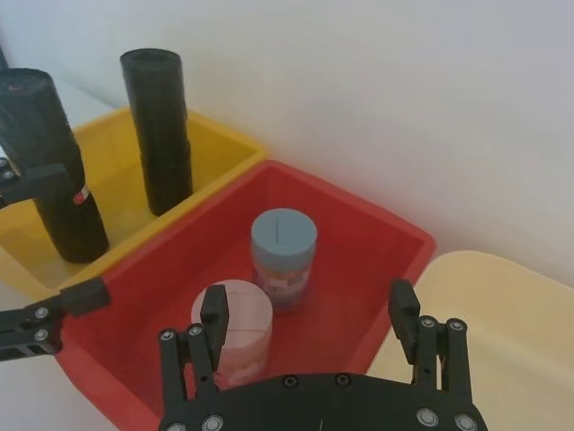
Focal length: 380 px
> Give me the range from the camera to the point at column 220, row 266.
Roughly 359mm
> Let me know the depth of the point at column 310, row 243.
Roughly 277mm
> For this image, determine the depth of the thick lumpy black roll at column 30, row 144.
Roughly 261mm
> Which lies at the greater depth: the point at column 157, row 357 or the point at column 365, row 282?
The point at column 365, row 282
